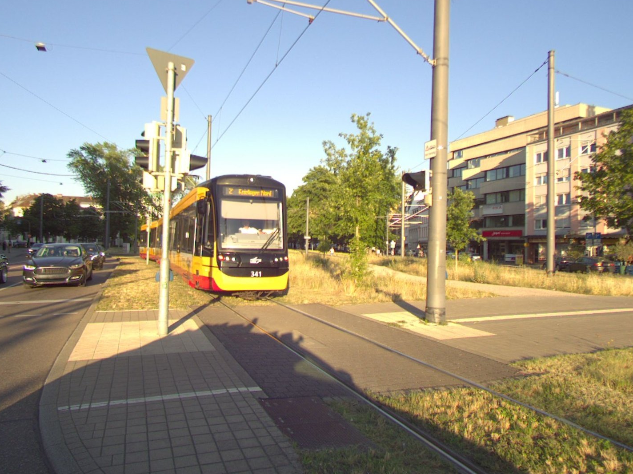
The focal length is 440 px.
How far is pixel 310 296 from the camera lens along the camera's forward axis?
13.7 metres

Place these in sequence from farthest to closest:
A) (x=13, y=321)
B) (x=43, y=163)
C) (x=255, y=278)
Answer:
(x=43, y=163) > (x=255, y=278) > (x=13, y=321)

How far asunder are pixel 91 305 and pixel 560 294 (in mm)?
13783

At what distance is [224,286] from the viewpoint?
10.8m

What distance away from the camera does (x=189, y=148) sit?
7.06 m

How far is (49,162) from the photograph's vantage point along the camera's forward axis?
41952 mm

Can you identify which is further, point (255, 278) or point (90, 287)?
point (90, 287)

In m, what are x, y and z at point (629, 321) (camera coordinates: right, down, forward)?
(6.05, 1.60, 9.17)

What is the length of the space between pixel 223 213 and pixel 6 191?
70.6 metres

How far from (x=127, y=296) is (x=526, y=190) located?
63.3 metres

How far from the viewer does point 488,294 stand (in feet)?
45.3

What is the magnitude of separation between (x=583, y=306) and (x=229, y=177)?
9.35 meters

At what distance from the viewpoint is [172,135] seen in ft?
23.4

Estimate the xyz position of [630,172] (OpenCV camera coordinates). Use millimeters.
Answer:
(26022, -5229, 39031)

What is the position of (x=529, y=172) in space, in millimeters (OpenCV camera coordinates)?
(29368, -8759, 63904)

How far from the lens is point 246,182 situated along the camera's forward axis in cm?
1164

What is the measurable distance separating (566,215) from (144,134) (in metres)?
62.2

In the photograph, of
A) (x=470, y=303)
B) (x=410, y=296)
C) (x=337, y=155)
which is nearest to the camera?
(x=470, y=303)

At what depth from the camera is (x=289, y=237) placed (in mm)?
12131

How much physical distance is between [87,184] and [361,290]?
252 feet

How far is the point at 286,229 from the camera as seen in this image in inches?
471

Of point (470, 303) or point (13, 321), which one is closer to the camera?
point (13, 321)

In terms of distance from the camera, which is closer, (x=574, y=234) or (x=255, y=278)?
(x=255, y=278)
